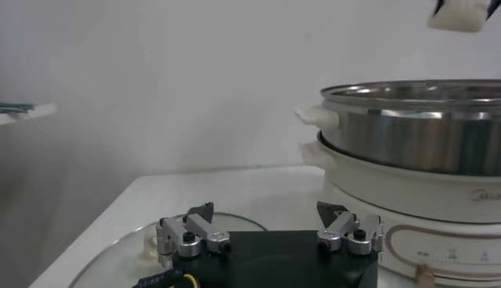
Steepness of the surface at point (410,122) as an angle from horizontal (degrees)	88
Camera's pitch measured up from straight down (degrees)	73
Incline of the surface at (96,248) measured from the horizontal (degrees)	0
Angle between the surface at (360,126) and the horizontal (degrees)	89
